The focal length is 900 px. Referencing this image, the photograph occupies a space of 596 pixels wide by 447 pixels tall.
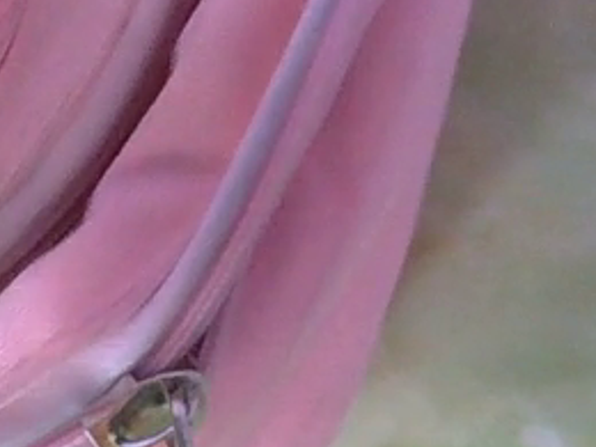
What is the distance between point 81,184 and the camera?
14.6 centimetres

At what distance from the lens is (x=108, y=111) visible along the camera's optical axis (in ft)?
0.47

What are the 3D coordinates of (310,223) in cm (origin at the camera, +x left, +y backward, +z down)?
(-0.2, -12.9, 0.0)

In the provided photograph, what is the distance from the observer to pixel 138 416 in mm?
99

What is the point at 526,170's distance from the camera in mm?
169

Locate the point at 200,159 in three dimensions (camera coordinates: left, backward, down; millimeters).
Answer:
(14, -124, -9)

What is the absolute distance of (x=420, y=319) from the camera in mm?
169

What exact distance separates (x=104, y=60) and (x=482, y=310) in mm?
80

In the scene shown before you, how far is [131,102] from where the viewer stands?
14.6 cm

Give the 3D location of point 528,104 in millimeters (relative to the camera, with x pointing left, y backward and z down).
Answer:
(-42, -171, -21)

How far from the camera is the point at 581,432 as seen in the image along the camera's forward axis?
159 millimetres

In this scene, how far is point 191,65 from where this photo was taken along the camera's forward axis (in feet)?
0.41

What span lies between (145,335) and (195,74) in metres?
0.04

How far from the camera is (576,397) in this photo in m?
0.16

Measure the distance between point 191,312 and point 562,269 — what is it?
8.3 cm
